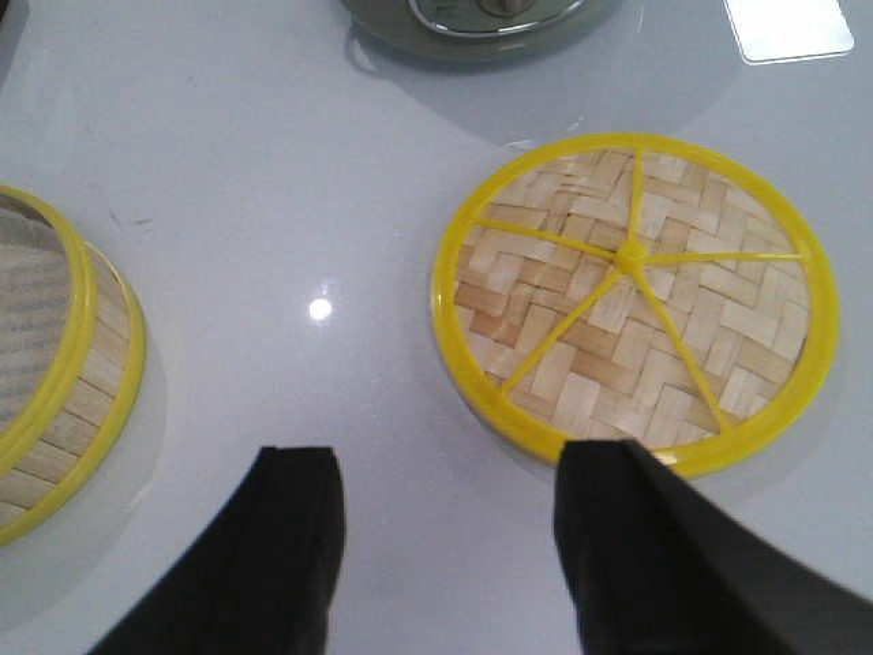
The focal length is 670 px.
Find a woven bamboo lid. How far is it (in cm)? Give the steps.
Pixel: (632, 289)
Edge pixels: (434, 283), (836, 320)
Span in the image = √((836 - 434)² + (320 - 283)²) = 404 px
Actual span ≈ 21.8 cm
Depth = focal length · actual span / span in the image = 670 · 21.8 / 404 = 36.2 cm
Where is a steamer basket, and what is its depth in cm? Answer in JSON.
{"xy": [71, 317], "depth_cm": 35.4}
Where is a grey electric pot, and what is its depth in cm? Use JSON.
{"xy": [456, 30], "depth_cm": 44.2}
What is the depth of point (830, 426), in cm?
35.6
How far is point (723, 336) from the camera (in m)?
0.351
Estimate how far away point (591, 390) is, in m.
0.348
